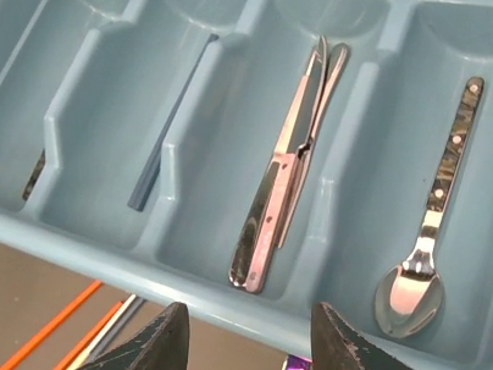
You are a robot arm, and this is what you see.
Please report the distance between the fingertips and the tray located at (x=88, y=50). (Unit: cm) Just the number.
Answer: 34
